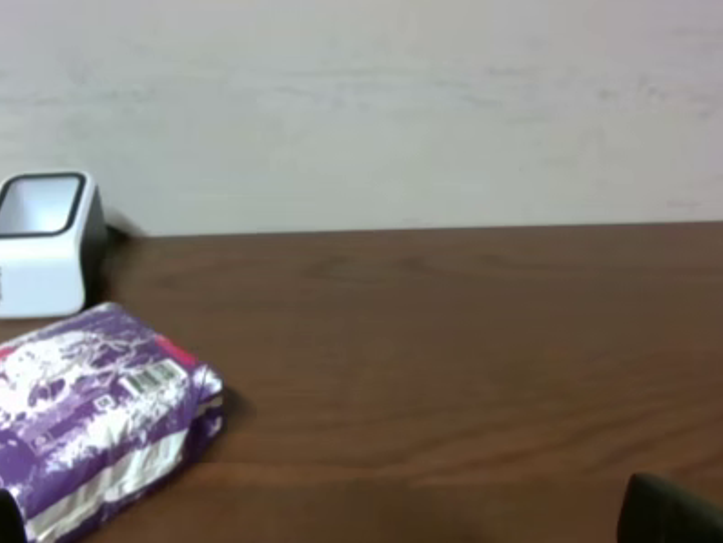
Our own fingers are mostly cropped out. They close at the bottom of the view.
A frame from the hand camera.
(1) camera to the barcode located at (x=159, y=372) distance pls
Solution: About 311 mm
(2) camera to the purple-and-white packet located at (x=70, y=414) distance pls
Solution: About 281 mm
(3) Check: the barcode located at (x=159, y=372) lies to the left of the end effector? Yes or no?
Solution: Yes
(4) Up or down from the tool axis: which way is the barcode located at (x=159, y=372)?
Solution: Down
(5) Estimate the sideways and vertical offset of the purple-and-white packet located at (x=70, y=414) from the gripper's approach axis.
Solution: Left by 115 mm, down by 86 mm
